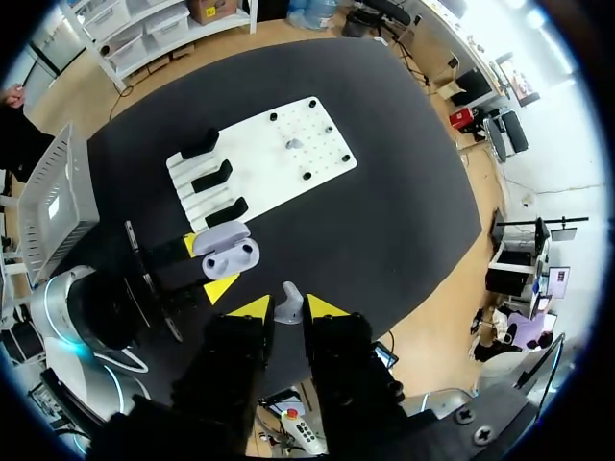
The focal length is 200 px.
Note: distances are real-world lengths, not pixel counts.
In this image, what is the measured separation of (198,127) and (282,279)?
29.9cm

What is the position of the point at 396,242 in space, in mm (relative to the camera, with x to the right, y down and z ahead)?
(194, 35, 359)

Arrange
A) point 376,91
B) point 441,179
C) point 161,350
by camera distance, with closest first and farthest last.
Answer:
1. point 161,350
2. point 376,91
3. point 441,179

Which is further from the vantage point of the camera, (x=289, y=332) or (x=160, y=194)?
(x=289, y=332)

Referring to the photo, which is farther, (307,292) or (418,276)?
(418,276)

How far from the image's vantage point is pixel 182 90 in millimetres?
291

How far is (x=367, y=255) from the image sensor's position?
0.35 m

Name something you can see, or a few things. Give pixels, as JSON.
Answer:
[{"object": "small grey earbud", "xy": [291, 307]}]

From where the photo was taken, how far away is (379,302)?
0.35 m

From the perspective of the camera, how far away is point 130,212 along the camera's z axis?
27.1 cm

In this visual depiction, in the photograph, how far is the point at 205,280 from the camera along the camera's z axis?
162 mm

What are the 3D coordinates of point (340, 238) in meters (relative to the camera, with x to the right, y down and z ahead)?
(0.075, 0.024, 0.337)

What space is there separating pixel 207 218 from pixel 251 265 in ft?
0.49

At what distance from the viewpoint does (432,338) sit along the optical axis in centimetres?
121.0

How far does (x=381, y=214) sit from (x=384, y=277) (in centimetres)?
11.9

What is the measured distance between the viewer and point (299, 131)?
1.064ft

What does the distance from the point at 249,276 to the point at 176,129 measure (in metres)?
0.29

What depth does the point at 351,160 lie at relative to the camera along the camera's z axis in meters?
0.34
